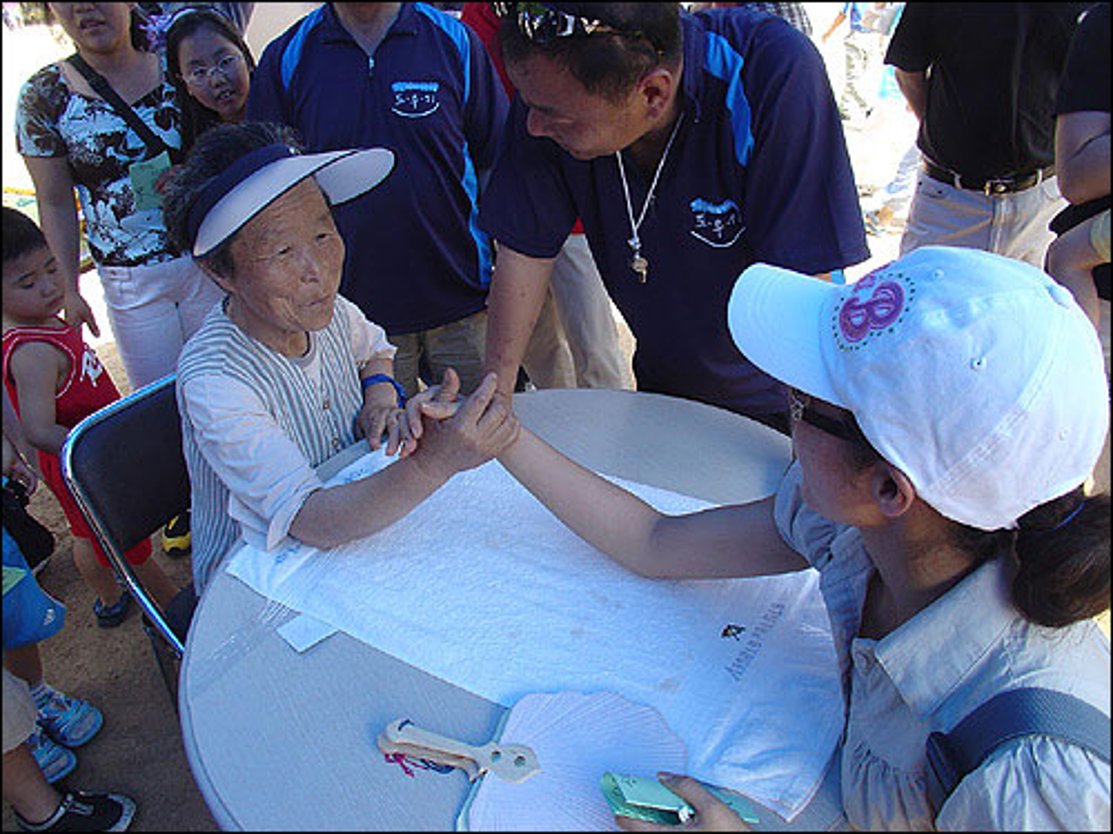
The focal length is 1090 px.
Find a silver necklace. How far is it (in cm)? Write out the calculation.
Position in the image: (644, 207)
Opposite edges: (639, 283), (682, 114)
Apparent size = √((682 - 639)² + (283 - 114)²) = 174 px
Physical size ≈ 23.7 cm
Distance from the camera = focal length × physical size / apparent size = 1090 × 23.7 / 174 = 148.5 cm
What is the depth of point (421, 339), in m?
2.122
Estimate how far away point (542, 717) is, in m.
1.053
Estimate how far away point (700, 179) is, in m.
1.401
